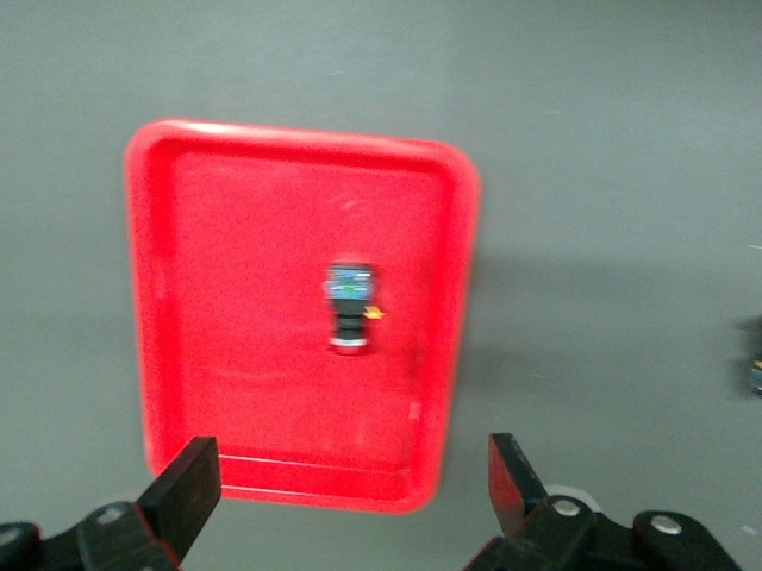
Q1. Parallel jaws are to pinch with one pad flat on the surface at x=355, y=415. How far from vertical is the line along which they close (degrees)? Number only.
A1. 1

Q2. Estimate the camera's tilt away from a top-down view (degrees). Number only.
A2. 16

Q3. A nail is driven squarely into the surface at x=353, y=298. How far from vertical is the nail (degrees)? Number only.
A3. 6

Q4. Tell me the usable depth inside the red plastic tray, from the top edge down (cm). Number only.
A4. 2.3

